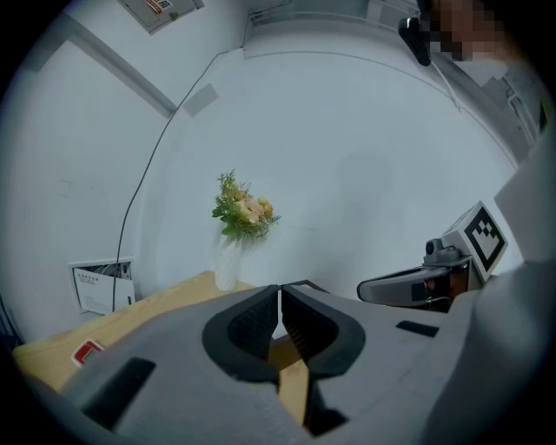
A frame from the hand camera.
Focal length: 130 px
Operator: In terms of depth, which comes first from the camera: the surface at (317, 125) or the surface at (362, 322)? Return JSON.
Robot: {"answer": "surface at (362, 322)"}
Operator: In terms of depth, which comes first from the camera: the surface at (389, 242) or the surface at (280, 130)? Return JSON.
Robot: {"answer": "surface at (389, 242)"}
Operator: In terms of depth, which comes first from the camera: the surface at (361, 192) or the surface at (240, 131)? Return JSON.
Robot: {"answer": "surface at (361, 192)"}
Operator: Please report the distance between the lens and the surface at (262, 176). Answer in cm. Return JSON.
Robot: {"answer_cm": 44.3}
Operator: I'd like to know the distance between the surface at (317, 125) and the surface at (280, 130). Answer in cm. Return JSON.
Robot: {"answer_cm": 14.6}
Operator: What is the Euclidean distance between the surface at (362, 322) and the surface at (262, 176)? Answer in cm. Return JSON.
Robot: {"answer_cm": 45.6}
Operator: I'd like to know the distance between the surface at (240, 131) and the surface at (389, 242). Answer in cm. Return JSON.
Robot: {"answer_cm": 70.3}
